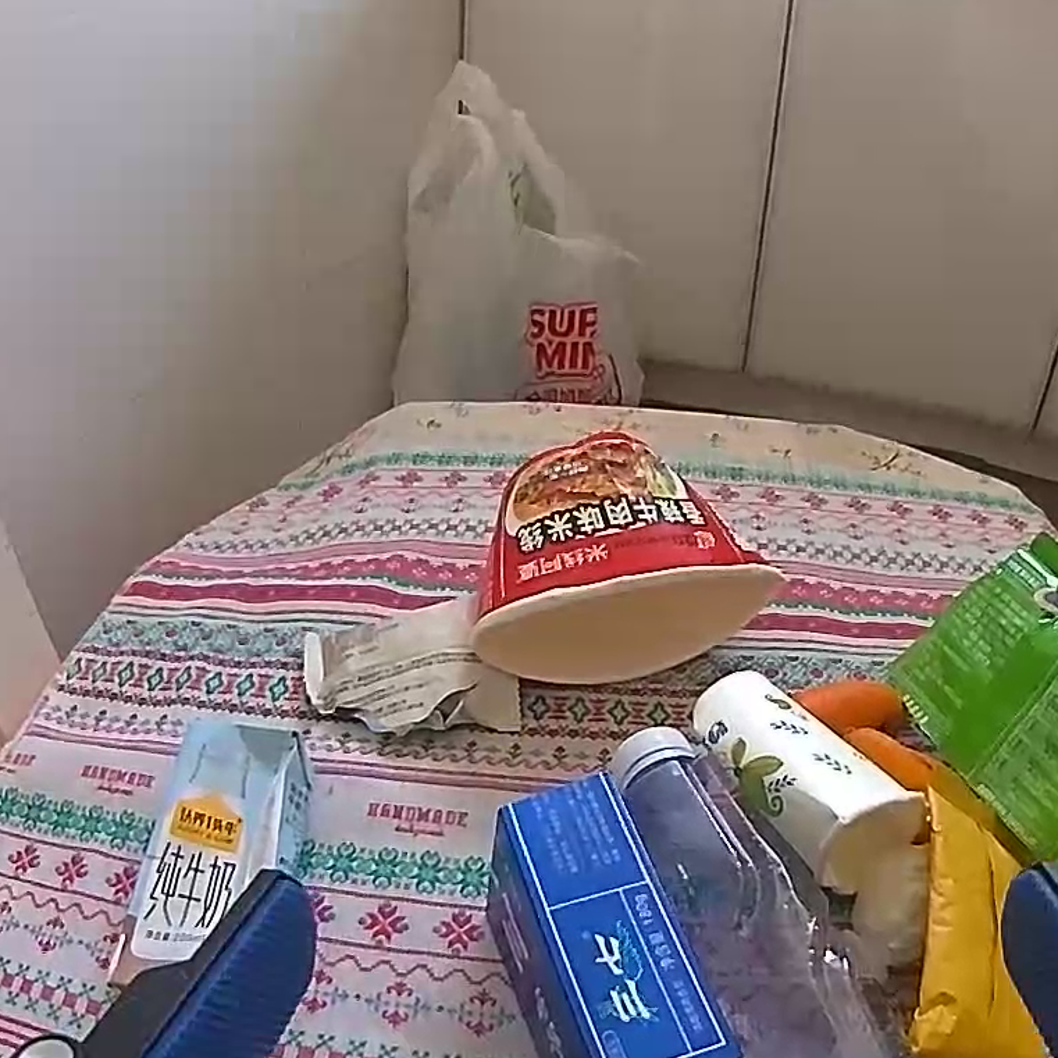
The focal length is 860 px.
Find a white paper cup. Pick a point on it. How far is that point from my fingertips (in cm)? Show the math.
Where the fingertips would meet: pixel (657, 865), depth ≈ 13.1 cm
White paper cup: pixel (802, 779), depth ≈ 27.5 cm
Forward = object depth − fingertip depth = 27.5 − 13.1 = 14.4 cm
Right of the fingertips ≈ 4.7 cm
Down from the fingertips ≈ 1.0 cm
Straight-line distance = √(forward² + right² + down²) = √(14.4² + 4.7² + 1.0²) = 15.2 cm
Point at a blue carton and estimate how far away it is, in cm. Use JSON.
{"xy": [641, 1055], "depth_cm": 21.6}
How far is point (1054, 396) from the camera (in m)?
1.046
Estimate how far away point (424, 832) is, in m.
0.329
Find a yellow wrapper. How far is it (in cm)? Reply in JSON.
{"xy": [972, 1036], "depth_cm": 24.1}
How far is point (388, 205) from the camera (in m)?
0.843
